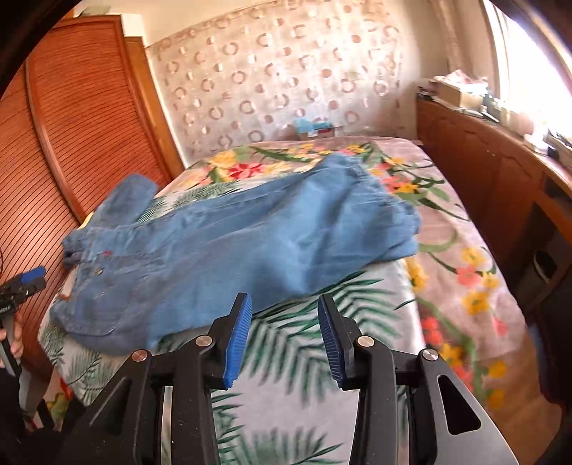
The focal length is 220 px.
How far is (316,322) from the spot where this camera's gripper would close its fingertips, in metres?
0.062

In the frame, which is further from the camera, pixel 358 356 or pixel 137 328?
pixel 137 328

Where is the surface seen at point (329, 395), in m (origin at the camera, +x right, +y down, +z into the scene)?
(0.031, 0.107, 0.127)

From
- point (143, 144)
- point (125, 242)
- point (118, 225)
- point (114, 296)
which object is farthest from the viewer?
point (143, 144)

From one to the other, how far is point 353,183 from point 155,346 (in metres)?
0.298

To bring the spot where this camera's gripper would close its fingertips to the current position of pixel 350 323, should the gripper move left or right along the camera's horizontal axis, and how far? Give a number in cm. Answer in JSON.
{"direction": "right", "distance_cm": 2.8}

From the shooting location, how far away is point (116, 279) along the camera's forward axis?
0.214 m

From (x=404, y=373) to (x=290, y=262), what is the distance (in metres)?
0.135

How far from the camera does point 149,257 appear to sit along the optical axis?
0.791ft

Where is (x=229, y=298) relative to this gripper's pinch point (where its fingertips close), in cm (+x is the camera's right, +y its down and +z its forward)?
(-4.5, 0.8, 4.1)

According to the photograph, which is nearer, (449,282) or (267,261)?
(267,261)

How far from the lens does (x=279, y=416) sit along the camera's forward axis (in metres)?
0.121

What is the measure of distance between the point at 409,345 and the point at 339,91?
1.913 m

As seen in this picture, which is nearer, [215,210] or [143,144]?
[215,210]

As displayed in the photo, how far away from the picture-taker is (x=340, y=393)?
0.415 feet

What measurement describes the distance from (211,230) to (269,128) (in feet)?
5.997

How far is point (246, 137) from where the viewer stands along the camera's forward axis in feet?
6.120

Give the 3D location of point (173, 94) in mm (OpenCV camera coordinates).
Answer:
(-1073, -1442, 1595)

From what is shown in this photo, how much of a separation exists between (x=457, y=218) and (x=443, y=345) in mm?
435

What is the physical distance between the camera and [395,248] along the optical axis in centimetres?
19.9

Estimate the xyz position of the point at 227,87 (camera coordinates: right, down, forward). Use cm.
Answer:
(-49.4, -136.3, 154.7)

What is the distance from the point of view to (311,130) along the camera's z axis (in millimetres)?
1623

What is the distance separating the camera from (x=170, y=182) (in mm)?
1292

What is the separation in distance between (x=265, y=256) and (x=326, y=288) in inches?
2.46

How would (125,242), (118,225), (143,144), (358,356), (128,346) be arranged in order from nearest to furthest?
(358,356)
(128,346)
(125,242)
(118,225)
(143,144)

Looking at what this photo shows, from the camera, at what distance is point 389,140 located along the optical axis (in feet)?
3.533

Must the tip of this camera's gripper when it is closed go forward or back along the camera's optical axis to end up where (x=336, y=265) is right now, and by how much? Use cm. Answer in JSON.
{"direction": "forward", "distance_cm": 6.2}
